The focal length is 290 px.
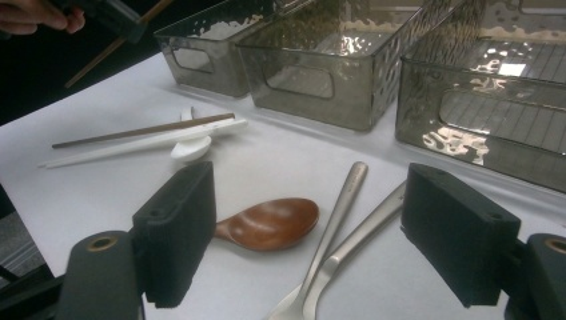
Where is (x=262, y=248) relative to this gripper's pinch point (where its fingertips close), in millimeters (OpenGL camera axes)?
(-22, -53, -81)

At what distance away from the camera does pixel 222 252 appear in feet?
0.680

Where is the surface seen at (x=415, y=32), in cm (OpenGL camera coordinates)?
(13.6, 13.0, -29.4)

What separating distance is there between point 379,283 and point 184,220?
5.60 inches

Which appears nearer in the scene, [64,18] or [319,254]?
[319,254]

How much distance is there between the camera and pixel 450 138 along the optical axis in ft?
0.733

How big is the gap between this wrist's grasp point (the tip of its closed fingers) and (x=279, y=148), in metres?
0.175

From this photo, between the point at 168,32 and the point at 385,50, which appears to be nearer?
the point at 385,50

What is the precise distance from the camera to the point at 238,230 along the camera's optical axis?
20.2 centimetres

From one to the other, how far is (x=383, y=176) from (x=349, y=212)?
1.82 inches

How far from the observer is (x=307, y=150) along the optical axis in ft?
0.910

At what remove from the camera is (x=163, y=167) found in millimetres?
295

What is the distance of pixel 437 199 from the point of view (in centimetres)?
8.2

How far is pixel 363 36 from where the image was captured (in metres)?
0.459

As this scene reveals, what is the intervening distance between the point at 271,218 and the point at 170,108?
0.262 metres

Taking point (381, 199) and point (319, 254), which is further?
point (381, 199)

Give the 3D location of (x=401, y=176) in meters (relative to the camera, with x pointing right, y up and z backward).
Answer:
(0.095, -0.013, -0.232)

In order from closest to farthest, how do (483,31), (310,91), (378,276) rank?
1. (378,276)
2. (310,91)
3. (483,31)

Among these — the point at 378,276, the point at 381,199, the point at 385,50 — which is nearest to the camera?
the point at 378,276

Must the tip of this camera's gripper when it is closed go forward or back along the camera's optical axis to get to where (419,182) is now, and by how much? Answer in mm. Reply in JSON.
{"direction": "back", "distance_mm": 23}

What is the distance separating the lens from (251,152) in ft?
0.948

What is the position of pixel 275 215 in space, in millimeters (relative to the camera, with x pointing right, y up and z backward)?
(-5, -38, -200)

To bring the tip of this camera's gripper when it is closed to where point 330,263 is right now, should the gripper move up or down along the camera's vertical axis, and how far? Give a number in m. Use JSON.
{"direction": "down", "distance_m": 0.058}

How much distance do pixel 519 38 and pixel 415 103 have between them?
258 millimetres

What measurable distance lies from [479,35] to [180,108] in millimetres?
405

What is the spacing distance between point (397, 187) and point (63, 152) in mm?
379

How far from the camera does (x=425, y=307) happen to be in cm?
15.9
